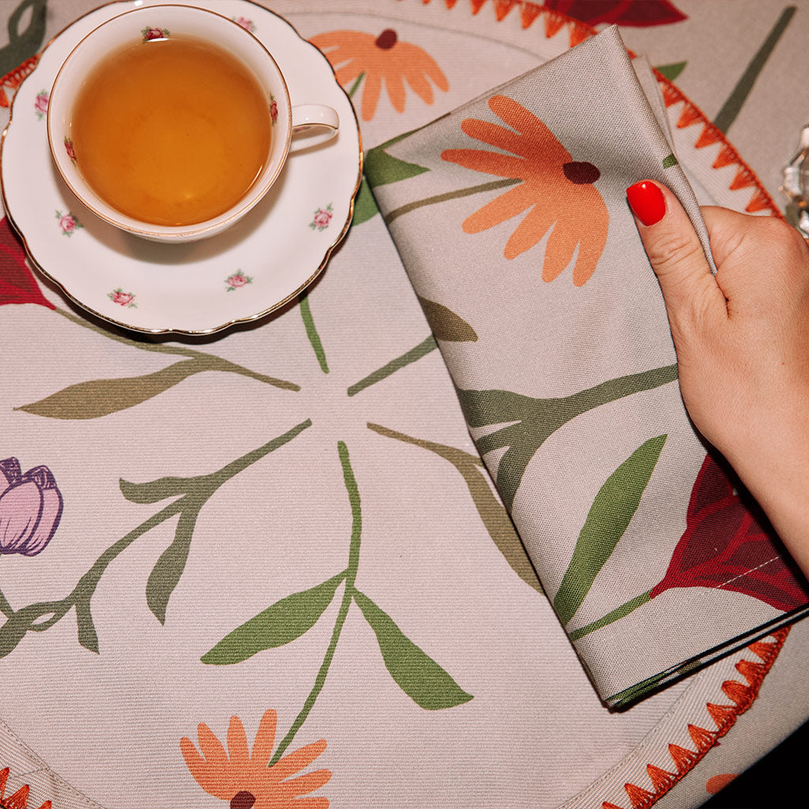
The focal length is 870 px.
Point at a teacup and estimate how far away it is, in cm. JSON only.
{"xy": [157, 129], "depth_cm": 34.6}
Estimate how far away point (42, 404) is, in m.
0.363
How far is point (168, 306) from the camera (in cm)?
35.2
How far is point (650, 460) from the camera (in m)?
0.337
